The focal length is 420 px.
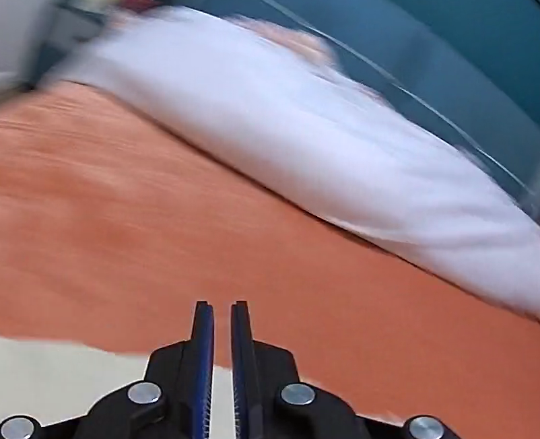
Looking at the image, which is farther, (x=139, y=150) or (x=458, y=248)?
(x=458, y=248)

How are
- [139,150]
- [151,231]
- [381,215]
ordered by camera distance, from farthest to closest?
[381,215] → [139,150] → [151,231]

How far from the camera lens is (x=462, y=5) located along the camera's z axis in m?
1.561

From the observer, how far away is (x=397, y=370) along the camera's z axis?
565mm

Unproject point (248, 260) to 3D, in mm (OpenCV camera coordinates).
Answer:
(-29, 57, 585)

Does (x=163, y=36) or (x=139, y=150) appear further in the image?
(x=163, y=36)

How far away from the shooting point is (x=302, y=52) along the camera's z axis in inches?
53.64

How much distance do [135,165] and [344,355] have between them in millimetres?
412

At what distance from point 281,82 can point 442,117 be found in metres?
1.055

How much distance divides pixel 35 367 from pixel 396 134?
1135mm

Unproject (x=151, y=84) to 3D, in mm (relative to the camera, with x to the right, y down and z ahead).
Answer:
(-228, -265, 761)

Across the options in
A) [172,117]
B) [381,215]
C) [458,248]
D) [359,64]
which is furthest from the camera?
[359,64]

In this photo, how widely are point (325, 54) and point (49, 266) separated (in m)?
1.272

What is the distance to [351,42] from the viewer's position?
5.008ft

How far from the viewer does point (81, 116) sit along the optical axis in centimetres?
63.1

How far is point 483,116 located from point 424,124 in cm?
33.4

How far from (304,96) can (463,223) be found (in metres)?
0.535

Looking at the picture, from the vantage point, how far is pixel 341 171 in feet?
2.767

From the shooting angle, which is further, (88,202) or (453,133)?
(453,133)

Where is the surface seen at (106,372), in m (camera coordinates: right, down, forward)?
(-0.134, 0.129, 0.312)

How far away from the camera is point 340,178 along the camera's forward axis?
0.841 metres

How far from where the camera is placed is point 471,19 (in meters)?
1.585

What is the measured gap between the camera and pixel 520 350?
0.967 meters
